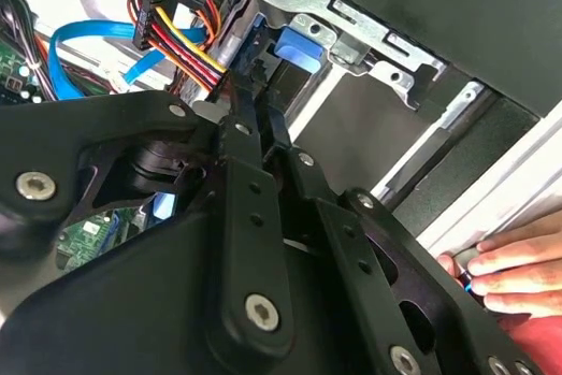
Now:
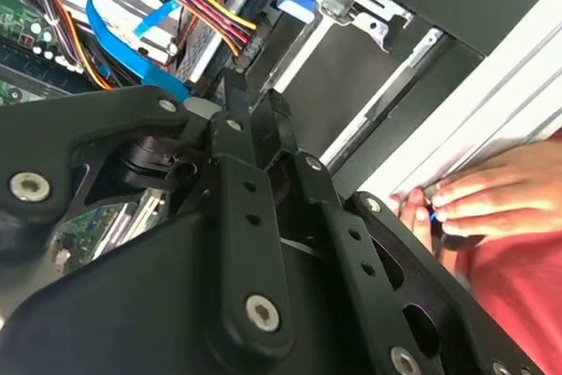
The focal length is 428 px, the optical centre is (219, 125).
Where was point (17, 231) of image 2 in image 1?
on the gripper
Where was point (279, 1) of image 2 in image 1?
[278, 46]
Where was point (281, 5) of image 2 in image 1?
[279, 51]
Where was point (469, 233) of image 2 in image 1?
[516, 311]
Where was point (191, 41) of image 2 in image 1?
[184, 90]
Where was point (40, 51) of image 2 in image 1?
[28, 95]
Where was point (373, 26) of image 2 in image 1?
[395, 77]
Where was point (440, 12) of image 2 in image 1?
[481, 62]
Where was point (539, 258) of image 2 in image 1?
out of view
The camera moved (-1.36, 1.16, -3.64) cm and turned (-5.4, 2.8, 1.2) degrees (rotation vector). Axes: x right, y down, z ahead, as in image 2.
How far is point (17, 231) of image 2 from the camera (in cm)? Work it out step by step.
Match in image 1: it moves with the camera, so can't triangulate
Depth ≈ 6.5 cm
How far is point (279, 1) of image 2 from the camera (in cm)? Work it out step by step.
Match in image 1: (278, 46)
Lens distortion: small
Corrected for the turn = (278, 46) rotated by (5.4, -2.8, -1.2) degrees = (256, 3)
Disparity in x = 256 − 279 = -23 px
Pixels from centre = 256 − 219 = 37 px
Depth = (focal length × move right − pixels from centre × move ahead) / disparity = (428 × (-1.36) − 37 × (-3.64)) / (-23) = (-582.08 − (-134.68)) / (-23) = -447.4 / (-23) = 19.5 cm
